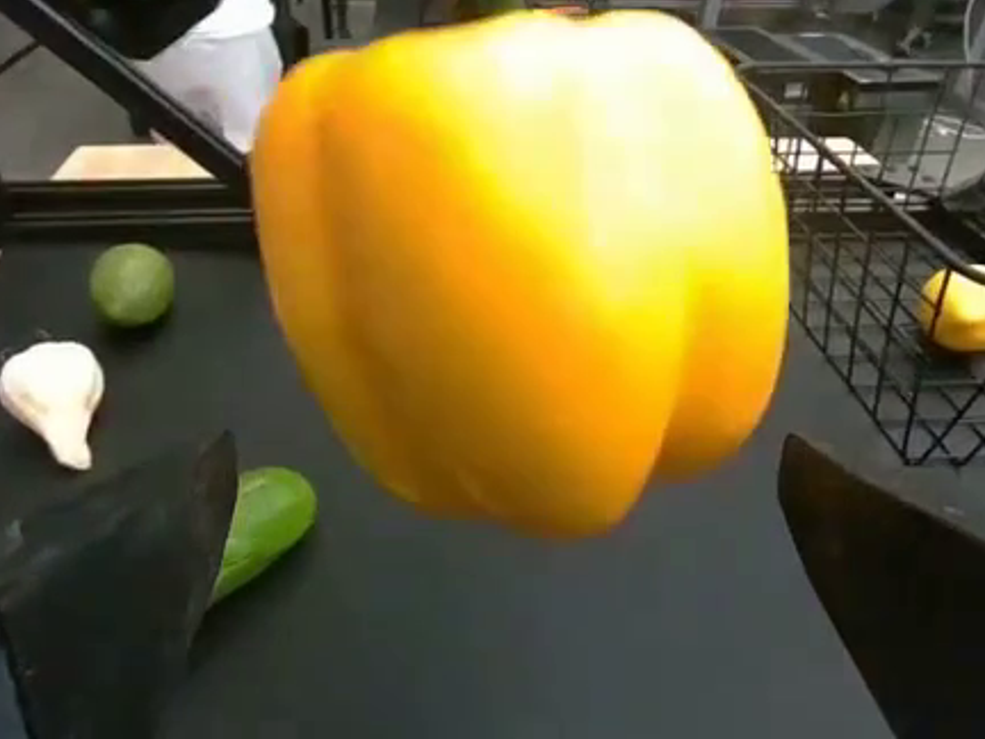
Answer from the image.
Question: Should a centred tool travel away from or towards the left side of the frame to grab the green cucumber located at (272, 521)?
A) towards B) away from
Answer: A

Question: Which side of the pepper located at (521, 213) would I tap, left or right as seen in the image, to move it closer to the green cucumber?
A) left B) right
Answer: B

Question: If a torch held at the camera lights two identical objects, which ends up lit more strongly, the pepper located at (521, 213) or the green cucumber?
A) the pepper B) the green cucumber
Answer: A

